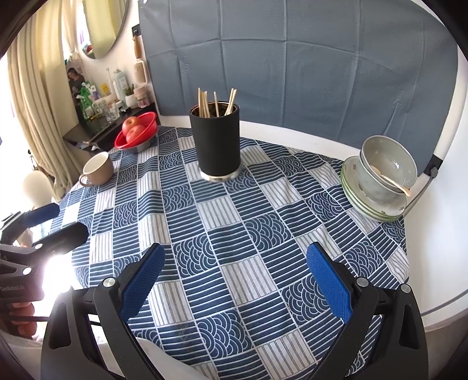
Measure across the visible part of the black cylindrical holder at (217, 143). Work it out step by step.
Actual size ≈ 9.7 cm
Edge pixels: (195, 144), (239, 142)
Apparent size = √((239 − 195)² + (144 − 142)²) = 44 px
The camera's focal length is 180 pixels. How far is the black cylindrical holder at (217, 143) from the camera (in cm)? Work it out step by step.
Distance from the camera = focal length × actual size ÷ apparent size = 180 × 9.7 ÷ 44 = 39.7 cm
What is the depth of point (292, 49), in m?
0.370
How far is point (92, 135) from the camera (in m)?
0.570
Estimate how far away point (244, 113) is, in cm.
60.6
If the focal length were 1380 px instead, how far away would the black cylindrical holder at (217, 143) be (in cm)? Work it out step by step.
Distance from the camera = focal length × actual size ÷ apparent size = 1380 × 9.7 ÷ 44 = 304.2 cm
